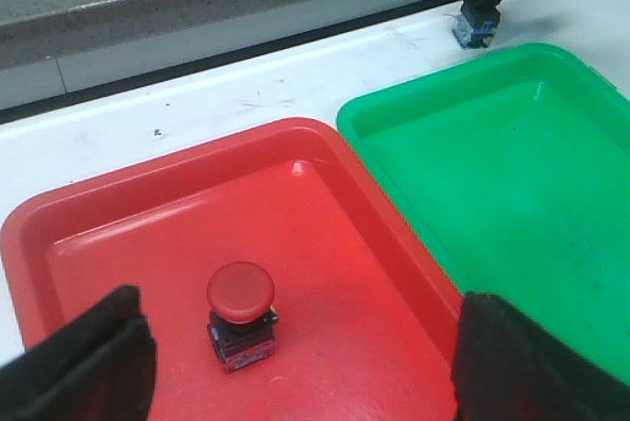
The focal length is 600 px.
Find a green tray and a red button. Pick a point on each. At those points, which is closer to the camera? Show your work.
Green tray: pixel (544, 190), depth: about 50.6 cm
Red button: pixel (242, 289), depth: about 33.8 cm
Comparison: 33.8 < 50.6
Answer: red button
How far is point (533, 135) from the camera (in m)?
0.548
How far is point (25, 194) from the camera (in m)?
0.467
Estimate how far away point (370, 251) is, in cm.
45.1
